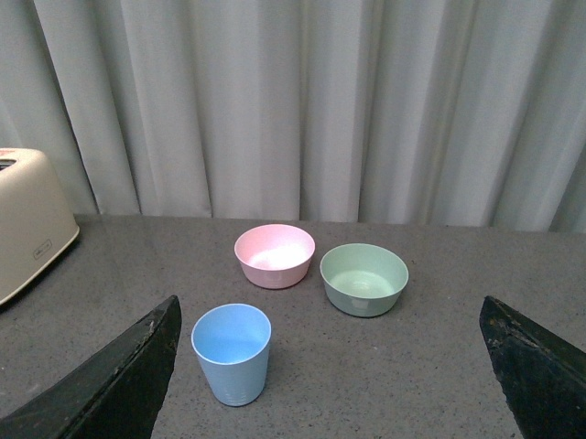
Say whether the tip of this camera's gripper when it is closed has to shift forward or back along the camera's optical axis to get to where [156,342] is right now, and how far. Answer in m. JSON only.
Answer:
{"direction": "back", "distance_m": 0.017}

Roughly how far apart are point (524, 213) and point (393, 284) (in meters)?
0.364

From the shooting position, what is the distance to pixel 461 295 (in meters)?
0.515

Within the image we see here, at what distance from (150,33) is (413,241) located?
532mm

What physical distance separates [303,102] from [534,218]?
18.75 inches

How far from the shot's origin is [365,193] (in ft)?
2.309

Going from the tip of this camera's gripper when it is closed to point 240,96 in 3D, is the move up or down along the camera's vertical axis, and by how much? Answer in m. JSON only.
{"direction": "up", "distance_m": 0.228}

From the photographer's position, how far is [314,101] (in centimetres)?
61.2

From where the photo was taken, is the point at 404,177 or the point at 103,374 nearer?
the point at 103,374

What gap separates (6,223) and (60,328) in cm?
16.1

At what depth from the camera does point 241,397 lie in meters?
0.360

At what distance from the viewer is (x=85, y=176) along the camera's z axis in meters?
0.679

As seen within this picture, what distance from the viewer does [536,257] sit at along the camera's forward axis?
598 millimetres

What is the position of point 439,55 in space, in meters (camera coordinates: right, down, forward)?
(0.223, -0.257, 0.551)

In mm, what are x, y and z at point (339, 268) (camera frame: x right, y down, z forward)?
(67, 66, 539)

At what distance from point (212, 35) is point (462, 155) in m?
0.469

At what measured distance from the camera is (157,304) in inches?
19.79

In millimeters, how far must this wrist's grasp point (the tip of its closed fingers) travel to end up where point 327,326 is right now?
384

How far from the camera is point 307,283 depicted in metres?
0.539

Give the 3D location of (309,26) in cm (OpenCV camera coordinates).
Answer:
(2.4, -30.3, 55.6)

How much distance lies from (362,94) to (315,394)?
0.440m

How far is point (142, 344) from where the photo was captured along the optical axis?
3.08 inches

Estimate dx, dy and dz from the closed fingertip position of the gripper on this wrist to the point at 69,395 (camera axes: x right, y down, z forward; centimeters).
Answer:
(-4.8, 0.8, -3.6)

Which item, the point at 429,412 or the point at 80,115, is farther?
the point at 80,115

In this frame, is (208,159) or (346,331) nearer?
(346,331)

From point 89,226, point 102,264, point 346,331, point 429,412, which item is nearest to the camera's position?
point 429,412

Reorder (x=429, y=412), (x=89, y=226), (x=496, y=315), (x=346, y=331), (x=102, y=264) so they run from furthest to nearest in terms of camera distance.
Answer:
(x=89, y=226) → (x=102, y=264) → (x=346, y=331) → (x=429, y=412) → (x=496, y=315)
